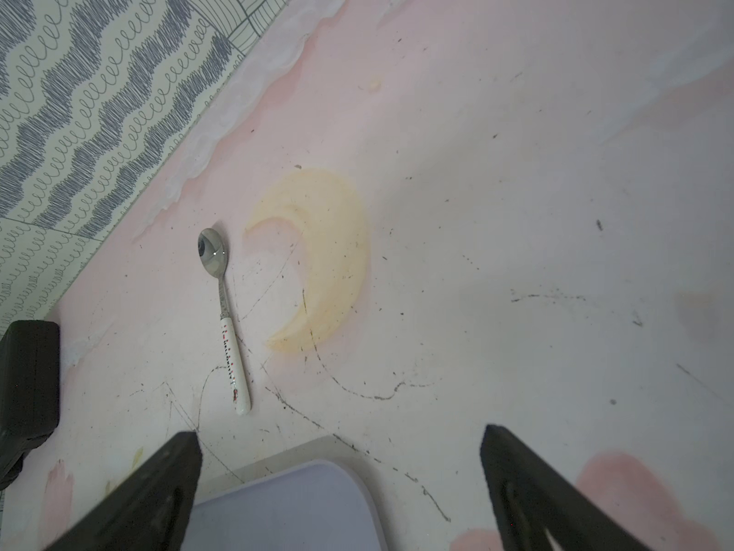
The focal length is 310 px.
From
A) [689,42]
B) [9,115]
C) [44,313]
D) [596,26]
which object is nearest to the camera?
[689,42]

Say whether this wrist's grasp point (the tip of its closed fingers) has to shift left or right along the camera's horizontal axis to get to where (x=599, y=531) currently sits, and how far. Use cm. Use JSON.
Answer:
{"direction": "right", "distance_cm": 5.2}

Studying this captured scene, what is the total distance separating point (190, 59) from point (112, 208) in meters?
0.277

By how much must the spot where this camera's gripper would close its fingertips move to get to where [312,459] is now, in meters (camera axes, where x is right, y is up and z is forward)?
(-0.030, -0.072, 0.121)

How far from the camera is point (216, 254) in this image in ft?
0.986

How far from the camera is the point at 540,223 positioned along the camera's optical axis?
0.177m

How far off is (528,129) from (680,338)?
120 mm

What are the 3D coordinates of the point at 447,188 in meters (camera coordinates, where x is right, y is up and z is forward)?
(0.051, 0.053, 0.206)

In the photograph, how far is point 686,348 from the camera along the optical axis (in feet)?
0.469

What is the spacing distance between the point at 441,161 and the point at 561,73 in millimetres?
75

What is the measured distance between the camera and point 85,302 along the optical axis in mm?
476

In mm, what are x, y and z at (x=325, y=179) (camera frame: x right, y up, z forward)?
(-37, 76, 260)

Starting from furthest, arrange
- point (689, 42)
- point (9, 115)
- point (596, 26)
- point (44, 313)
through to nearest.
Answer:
point (44, 313), point (9, 115), point (596, 26), point (689, 42)

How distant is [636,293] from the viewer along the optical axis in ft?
0.502

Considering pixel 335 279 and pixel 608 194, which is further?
pixel 335 279

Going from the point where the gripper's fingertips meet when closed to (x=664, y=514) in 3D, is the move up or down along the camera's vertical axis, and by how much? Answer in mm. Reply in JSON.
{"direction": "down", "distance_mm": 40}

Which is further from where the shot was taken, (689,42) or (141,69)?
(141,69)

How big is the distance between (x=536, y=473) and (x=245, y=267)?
0.888 ft

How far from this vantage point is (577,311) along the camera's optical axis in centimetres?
16.2

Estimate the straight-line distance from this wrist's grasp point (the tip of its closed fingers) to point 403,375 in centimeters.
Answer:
10.6

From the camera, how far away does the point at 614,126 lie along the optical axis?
169mm

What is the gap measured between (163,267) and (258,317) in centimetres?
19.8

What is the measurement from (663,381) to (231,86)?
45.2 cm

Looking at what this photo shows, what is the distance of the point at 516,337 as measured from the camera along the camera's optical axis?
0.172 meters

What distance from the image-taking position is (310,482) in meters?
0.211

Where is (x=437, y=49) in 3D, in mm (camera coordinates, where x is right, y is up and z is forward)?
(50, 155, 230)
